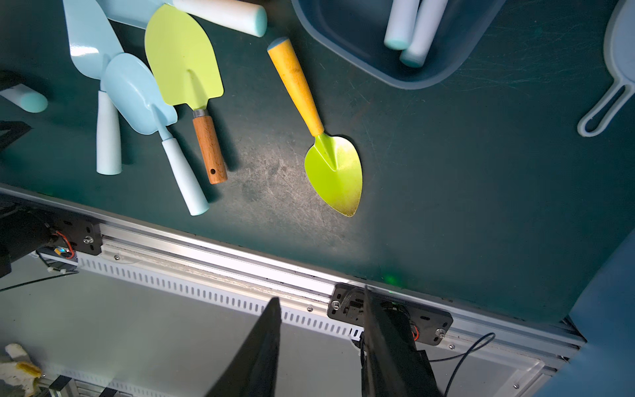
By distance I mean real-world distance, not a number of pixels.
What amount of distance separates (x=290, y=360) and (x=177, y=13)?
0.556 metres

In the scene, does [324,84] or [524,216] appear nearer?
[324,84]

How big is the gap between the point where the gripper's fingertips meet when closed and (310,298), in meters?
0.322

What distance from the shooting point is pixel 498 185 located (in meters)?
0.286

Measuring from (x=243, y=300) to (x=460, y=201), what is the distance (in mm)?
384

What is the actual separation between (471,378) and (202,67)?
0.654 m

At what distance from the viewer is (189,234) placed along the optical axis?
0.368 m

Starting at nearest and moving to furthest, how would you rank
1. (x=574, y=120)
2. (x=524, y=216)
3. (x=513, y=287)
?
(x=574, y=120)
(x=524, y=216)
(x=513, y=287)

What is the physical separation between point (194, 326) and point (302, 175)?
0.381 metres

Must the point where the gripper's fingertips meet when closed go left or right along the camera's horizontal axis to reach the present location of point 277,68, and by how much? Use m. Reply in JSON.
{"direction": "left", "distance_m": 0.046}

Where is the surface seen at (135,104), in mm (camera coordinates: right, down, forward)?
(-230, -98, 281)

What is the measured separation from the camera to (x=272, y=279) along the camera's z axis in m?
0.383

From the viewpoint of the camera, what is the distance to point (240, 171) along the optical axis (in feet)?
1.031

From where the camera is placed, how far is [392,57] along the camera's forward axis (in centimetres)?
24.3

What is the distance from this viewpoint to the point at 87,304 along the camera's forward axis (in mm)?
456

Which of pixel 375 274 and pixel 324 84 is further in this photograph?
pixel 375 274

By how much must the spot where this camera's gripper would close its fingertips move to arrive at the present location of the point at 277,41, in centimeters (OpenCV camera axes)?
(-4.4, -18.4, 12.4)

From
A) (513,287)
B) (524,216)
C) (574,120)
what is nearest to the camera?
(574,120)

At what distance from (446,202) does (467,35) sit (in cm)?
18.3

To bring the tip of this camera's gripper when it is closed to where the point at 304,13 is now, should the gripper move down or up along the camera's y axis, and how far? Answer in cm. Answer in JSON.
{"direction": "up", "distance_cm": 18.8}

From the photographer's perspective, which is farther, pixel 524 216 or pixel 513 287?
pixel 513 287

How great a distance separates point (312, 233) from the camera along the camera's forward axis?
0.340m

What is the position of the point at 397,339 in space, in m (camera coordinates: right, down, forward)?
(0.026, 0.046, 0.072)

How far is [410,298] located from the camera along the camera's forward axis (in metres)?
0.362

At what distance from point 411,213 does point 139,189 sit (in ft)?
1.342

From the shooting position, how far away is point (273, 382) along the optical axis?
8.9cm

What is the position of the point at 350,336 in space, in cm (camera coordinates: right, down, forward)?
(5.6, 23.6, 38.0)
